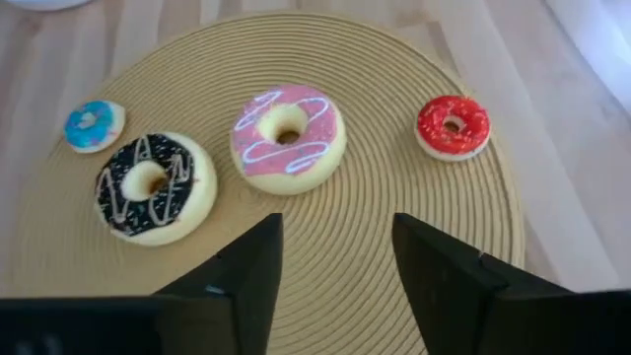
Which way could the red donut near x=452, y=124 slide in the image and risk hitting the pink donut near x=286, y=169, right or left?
Left.
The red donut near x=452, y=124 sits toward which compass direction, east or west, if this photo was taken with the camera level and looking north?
East.
